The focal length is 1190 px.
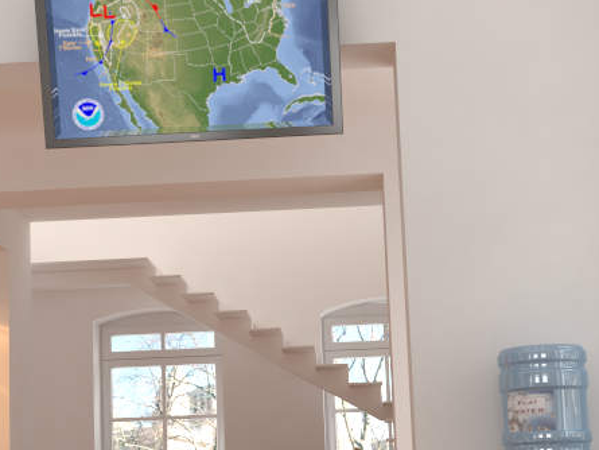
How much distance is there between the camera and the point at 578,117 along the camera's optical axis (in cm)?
558

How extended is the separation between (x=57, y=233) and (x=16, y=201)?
375cm

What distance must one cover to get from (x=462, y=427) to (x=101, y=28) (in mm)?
2455

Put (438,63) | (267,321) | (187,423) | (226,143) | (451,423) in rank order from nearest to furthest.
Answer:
(451,423) → (438,63) → (226,143) → (267,321) → (187,423)

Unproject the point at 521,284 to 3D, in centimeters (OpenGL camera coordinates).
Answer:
(101, -27, -543)

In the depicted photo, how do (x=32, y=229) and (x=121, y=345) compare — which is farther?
(x=121, y=345)

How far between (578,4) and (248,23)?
1548 mm

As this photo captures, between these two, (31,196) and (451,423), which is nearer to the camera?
(451,423)

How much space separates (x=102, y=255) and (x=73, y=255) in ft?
1.00

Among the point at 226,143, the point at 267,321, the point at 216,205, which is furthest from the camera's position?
the point at 267,321

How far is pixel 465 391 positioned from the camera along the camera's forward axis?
210 inches

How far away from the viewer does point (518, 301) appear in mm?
5418

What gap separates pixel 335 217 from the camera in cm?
1209

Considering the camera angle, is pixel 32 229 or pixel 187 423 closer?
pixel 32 229

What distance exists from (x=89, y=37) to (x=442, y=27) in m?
1.64

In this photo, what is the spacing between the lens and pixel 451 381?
17.6 ft

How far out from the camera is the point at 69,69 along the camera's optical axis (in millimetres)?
5589

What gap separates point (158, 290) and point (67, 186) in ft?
10.8

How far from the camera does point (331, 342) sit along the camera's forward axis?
479 inches

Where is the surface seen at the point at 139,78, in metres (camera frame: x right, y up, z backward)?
(-0.74, 0.67, -5.58)

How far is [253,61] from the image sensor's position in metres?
5.56

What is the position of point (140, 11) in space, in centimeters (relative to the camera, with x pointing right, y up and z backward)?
(-73, 97, -556)

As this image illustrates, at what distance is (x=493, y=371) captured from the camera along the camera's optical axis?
536 centimetres
